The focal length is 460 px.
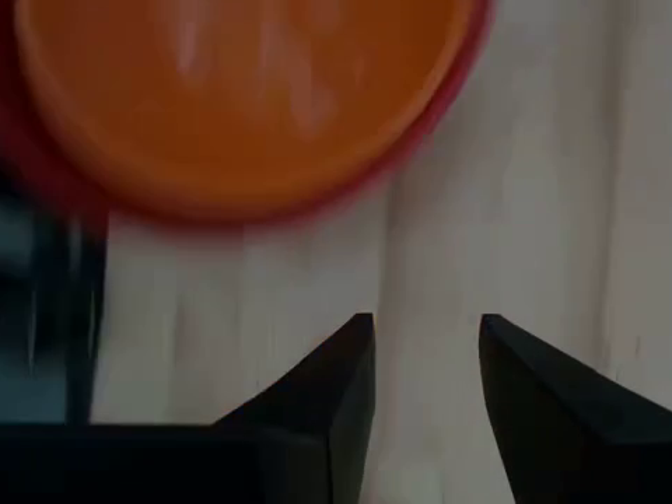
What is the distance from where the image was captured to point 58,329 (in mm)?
327

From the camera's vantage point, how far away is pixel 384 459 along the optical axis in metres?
0.28

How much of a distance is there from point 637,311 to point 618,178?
0.08 metres

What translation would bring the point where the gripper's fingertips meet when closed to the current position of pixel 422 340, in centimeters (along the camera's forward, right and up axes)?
(17.2, 3.3, -3.6)

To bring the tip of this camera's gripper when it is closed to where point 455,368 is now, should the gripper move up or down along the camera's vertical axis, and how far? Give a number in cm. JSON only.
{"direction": "down", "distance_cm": 5.3}

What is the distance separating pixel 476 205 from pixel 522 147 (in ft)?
0.15

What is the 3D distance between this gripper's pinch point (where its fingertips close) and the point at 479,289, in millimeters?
178

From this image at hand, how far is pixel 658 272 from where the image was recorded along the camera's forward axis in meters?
0.25

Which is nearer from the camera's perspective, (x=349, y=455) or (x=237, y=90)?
(x=349, y=455)

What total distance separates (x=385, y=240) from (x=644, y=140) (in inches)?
6.50

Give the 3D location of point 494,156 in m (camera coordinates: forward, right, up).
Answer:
(0.271, 0.098, 0.059)

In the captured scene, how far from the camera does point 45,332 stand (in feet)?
1.07

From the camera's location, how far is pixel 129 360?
1.063 feet

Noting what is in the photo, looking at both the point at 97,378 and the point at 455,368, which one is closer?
the point at 455,368

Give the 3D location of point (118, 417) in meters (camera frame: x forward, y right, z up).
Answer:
(0.326, -0.149, -0.114)

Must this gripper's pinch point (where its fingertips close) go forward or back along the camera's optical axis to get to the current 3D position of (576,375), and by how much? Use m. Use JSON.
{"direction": "back", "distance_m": 0.038}

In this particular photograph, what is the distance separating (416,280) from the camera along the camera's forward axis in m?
0.28

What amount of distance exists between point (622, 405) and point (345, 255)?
0.771ft

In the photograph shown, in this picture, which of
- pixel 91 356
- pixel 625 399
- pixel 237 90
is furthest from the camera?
pixel 91 356

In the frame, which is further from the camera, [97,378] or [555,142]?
[97,378]

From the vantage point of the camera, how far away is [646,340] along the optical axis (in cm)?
25.0

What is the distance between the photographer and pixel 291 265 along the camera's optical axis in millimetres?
299

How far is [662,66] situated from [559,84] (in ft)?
0.20

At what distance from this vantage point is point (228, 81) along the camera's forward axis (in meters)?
0.24

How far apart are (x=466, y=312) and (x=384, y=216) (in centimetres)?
7.9

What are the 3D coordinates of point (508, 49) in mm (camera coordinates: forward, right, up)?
(269, 106, 124)

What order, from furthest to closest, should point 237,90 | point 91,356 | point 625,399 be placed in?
point 91,356 → point 237,90 → point 625,399
